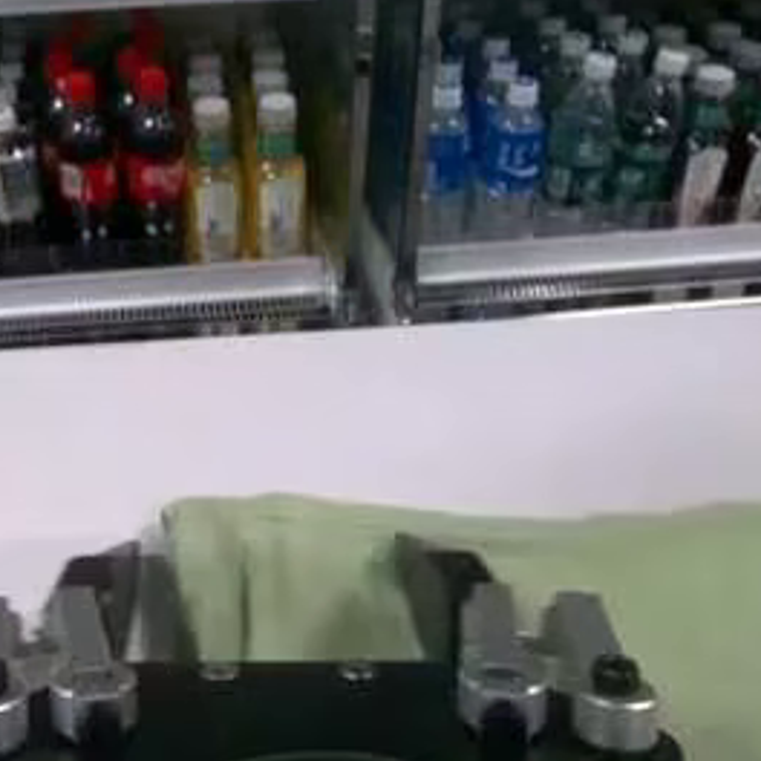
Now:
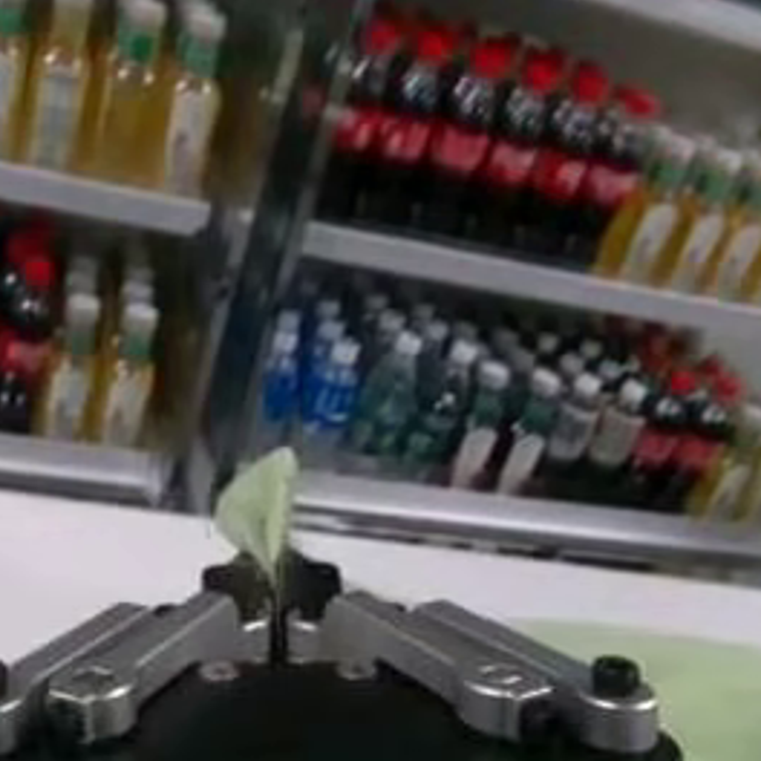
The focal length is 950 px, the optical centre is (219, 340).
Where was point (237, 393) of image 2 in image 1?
[401, 171]
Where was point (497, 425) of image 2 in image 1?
[726, 140]
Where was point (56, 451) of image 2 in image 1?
[217, 275]
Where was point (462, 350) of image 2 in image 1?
[669, 58]
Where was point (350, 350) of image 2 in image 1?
[528, 90]
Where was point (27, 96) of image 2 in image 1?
out of view
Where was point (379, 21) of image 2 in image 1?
out of view
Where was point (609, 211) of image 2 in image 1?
out of view
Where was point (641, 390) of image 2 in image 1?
out of view
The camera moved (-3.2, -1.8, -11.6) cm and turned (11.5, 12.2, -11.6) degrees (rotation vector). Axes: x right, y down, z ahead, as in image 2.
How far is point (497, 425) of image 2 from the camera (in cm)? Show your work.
In image 1: (726, 140)
Lens distortion: small
With the camera's turn undone = (726, 140) rotated by (-11.5, -12.2, 11.6) degrees = (494, 418)
Shift in y = 418 - 425 = -7 px, too small to triangulate
Estimated depth ~ 128.3 cm
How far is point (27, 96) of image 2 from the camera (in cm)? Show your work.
In image 1: out of view, so can't triangulate
Estimated depth ~ 102.6 cm
